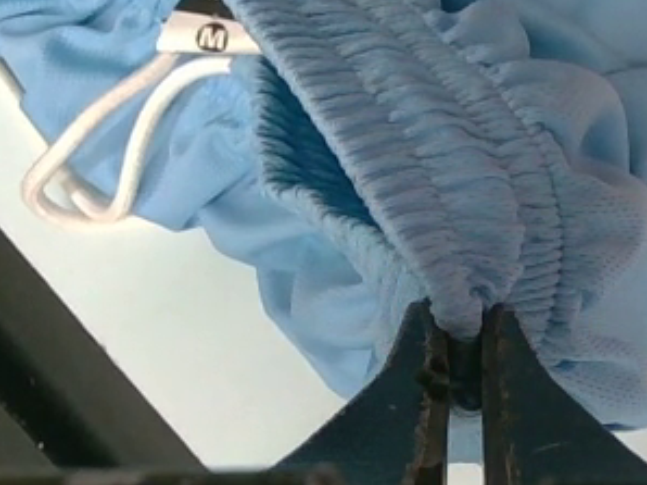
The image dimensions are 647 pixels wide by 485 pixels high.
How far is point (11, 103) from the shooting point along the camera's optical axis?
12.90 inches

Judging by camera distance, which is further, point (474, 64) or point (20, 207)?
point (20, 207)

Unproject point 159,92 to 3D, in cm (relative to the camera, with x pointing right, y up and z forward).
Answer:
(-4.9, 4.6, 27.2)

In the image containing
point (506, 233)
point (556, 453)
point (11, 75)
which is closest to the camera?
point (556, 453)

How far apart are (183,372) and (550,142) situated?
194 millimetres

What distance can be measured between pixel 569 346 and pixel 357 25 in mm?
79

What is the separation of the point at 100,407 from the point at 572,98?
226mm

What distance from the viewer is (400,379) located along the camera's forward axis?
0.344 feet

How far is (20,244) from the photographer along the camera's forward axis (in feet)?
1.098

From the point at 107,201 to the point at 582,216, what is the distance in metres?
0.183

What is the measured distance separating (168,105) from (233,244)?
0.163ft

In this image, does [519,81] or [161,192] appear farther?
[161,192]

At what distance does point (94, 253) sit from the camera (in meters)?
0.330

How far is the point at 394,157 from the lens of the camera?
0.154 meters

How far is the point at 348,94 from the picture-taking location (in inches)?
6.37

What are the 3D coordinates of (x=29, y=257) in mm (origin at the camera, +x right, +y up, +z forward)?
(-106, -5, 335)

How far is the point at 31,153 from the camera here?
0.329 meters

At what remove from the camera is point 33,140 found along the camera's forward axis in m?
0.328

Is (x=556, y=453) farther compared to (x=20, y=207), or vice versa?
(x=20, y=207)

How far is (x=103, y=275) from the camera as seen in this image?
1.084ft

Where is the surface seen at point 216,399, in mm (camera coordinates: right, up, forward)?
(-39, -58, 330)

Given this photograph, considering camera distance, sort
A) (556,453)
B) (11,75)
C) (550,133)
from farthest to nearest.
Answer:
(11,75) > (550,133) > (556,453)

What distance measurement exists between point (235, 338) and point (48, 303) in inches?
2.82
